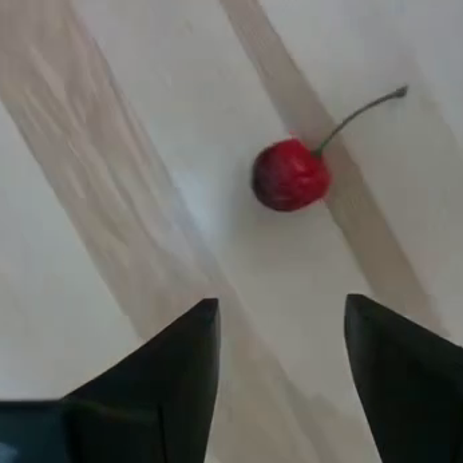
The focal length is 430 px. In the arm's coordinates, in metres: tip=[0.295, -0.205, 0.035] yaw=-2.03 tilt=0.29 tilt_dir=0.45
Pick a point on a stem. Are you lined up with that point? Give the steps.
Stem: at (400, 93)
Where the gripper would land: (297, 273)
Error right in the image: about 0.030 m
Error up in the image: about 0.058 m
Image right, in the arm's axes = (cos(yaw), sin(yaw)) = (cos(-2.03), sin(-2.03)) = (-0.443, -0.896)
Image up, in the arm's axes = (-sin(yaw), cos(yaw)) = (0.896, -0.443)
Move = error right * image right + error up * image up = 0.030 * (-0.443, -0.896) + 0.058 * (0.896, -0.443) = (0.039, -0.053) m
Goal = tip + move = (0.295, -0.205) + (0.039, -0.053) = (0.334, -0.258) m
Length of the move = sqrt(0.039^2 + (-0.053)^2) = 0.066 m
Lined up (within 0.02 m)? 0.066 >= 0.02, so no
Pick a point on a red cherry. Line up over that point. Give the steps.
Red cherry: at (291, 169)
Where the gripper would land: (297, 273)
Error right in the image: about -0.001 m
Error up in the image: about 0.036 m
Image right, in the arm's axes = (cos(yaw), sin(yaw)) = (cos(-2.03), sin(-2.03)) = (-0.443, -0.896)
Image up, in the arm's axes = (-sin(yaw), cos(yaw)) = (0.896, -0.443)
Move = error right * image right + error up * image up = -0.001 * (-0.443, -0.896) + 0.036 * (0.896, -0.443) = (0.033, -0.015) m
Goal = tip + move = (0.295, -0.205) + (0.033, -0.015) = (0.328, -0.220) m
Length of the move = sqrt(0.033^2 + (-0.015)^2) = 0.036 m
Lined up to begin with (within 0.02 m)? 0.036 >= 0.02, so no
